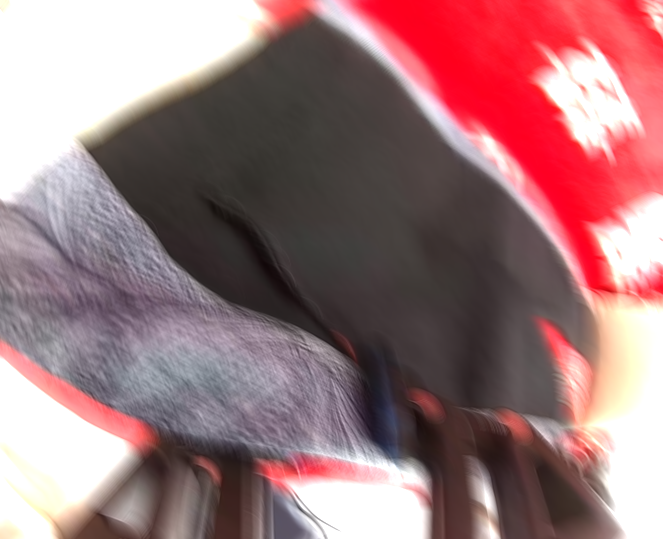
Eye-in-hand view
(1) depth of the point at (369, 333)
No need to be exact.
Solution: 17 cm
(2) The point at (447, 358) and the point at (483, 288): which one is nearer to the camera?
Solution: The point at (447, 358)
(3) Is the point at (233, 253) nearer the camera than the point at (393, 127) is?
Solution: Yes
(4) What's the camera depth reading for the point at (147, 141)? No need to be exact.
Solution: 13 cm
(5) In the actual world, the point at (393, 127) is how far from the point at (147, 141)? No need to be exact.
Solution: 19 cm
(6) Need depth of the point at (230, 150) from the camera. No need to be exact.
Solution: 16 cm
